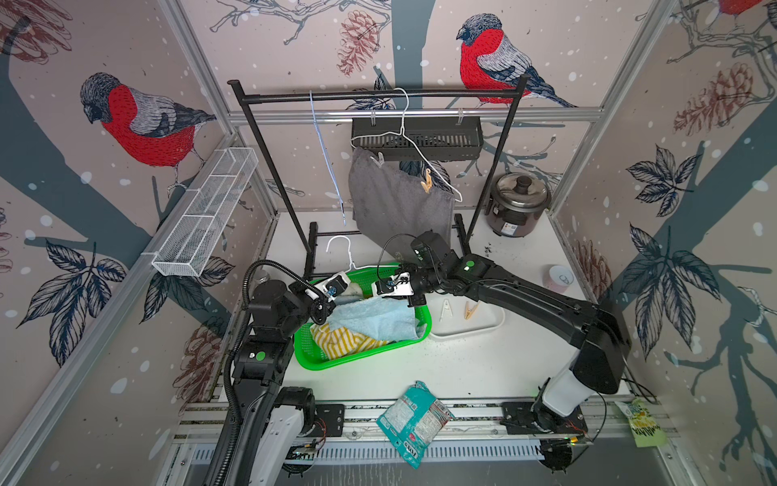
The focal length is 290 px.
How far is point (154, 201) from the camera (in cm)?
70.1
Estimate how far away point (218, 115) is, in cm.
92.9
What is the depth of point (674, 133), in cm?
68.8
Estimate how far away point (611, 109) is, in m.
0.908
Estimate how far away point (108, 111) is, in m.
0.592
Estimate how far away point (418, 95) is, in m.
0.649
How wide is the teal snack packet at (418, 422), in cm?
14.8
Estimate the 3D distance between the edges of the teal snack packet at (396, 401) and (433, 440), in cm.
11.8
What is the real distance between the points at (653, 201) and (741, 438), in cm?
51.7
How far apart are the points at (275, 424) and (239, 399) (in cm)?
18.1
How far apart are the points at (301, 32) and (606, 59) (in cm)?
86.3
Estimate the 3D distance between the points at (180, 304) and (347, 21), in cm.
87.0
